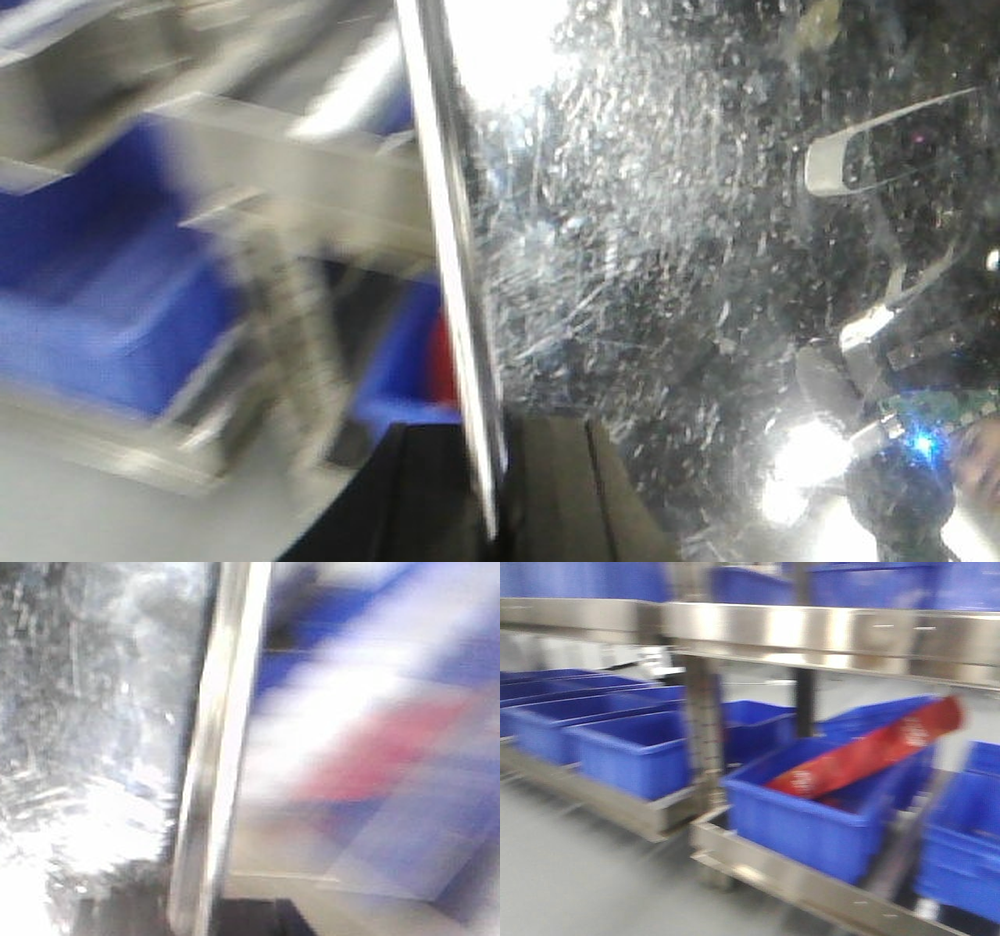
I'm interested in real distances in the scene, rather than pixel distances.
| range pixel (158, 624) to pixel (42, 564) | 0.023 meters. |
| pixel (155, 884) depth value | 0.129 meters. |
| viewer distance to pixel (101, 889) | 0.130 meters. |
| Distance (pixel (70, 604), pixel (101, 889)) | 0.049 meters. |
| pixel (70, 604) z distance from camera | 0.128 meters. |
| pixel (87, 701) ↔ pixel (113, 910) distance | 0.037 meters. |
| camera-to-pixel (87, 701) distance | 0.128 meters. |
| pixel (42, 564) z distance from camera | 0.128 meters. |
